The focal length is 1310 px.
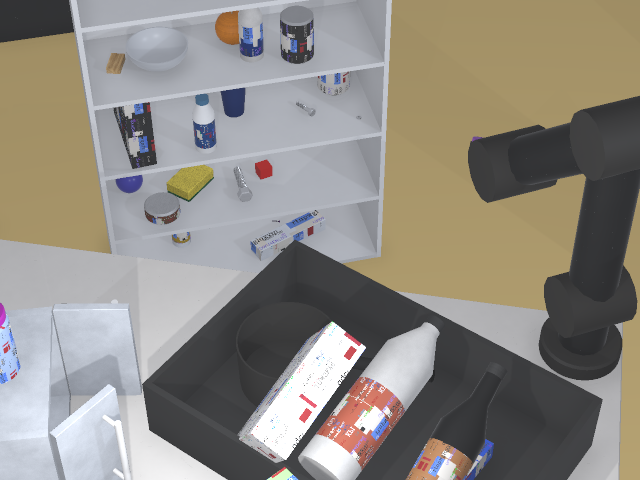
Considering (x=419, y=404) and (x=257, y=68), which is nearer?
(x=419, y=404)

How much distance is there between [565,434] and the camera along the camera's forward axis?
2126 mm

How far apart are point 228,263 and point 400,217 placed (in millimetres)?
480

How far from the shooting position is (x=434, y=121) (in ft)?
12.25

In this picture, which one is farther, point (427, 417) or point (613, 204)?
point (427, 417)

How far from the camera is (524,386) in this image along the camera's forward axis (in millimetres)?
2117

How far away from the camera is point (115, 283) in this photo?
2.38 meters

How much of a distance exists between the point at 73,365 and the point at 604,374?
888 millimetres

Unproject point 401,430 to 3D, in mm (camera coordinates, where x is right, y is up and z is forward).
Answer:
(133, -312, 2137)

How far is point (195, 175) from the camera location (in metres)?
3.20

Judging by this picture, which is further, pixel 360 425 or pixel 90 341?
pixel 90 341

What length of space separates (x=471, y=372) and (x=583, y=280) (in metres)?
0.25

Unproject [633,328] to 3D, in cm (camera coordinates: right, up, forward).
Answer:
(76.2, -21.5, 317.6)

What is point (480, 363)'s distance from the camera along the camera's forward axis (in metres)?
2.15

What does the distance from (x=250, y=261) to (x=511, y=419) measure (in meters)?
1.29

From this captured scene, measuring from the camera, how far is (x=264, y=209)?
3165 millimetres

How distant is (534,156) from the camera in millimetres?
2049
